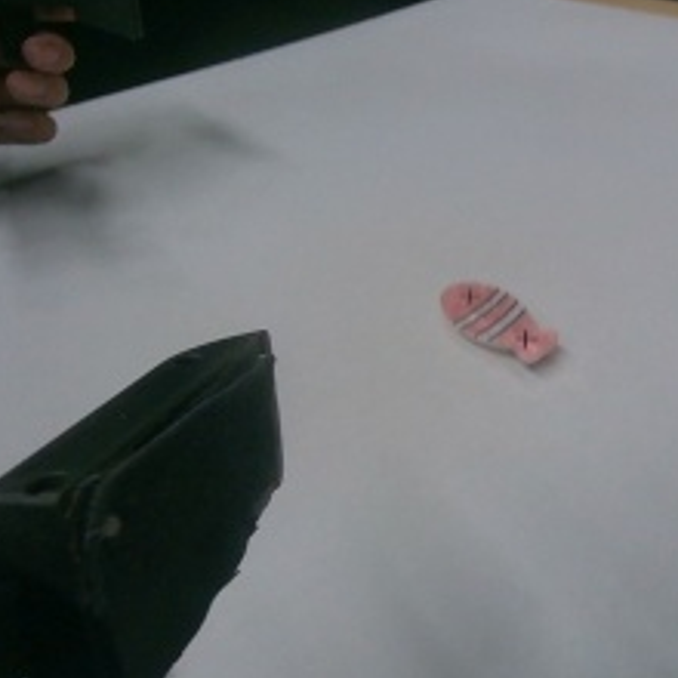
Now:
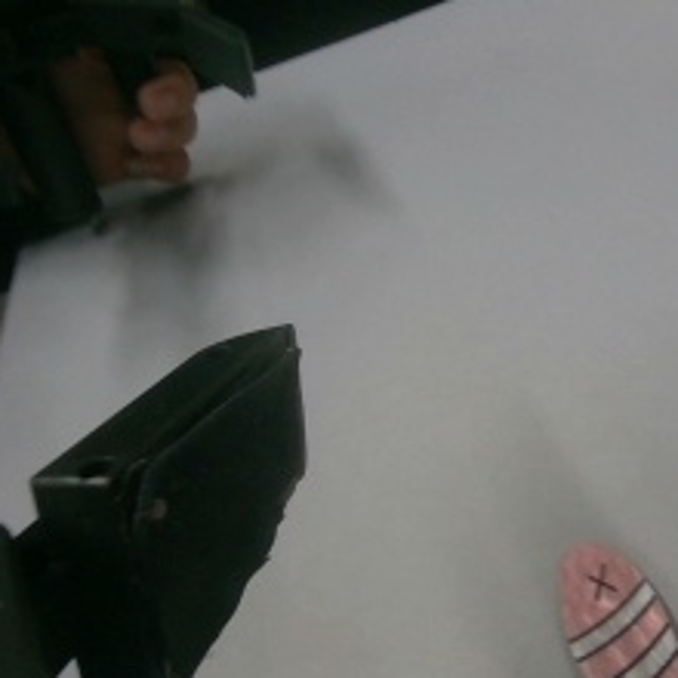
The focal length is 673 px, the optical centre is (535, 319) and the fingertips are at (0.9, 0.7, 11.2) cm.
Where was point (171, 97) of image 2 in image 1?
[52, 51]
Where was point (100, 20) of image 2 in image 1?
out of view
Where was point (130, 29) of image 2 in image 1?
out of view
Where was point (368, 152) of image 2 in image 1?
[239, 131]
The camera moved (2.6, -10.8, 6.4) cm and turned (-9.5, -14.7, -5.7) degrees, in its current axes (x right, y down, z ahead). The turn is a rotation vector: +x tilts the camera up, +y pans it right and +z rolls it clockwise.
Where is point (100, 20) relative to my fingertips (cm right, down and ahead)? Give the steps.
In image 1: out of view, so can't triangulate
Estimated depth ≈ 26.2 cm
Right of the camera ≈ -17.1 cm
Down from the camera ≈ -11.8 cm
Offset = (right, down, depth) - fingertips = (-17.1, -11.8, 26.2) - (0.9, 0.7, 11.2) = (-18.0, -12.5, 15.0) cm
Between the fingers? no
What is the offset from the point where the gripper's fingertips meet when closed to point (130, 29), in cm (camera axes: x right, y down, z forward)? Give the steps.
In image 1: out of view, so can't triangulate
Estimated depth ≈ 26.6 cm
Right of the camera ≈ -16.2 cm
Down from the camera ≈ -11.6 cm
Offset = (right, down, depth) - fingertips = (-16.2, -11.6, 26.6) - (0.9, 0.7, 11.2) = (-17.1, -12.3, 15.4) cm
Between the fingers? no
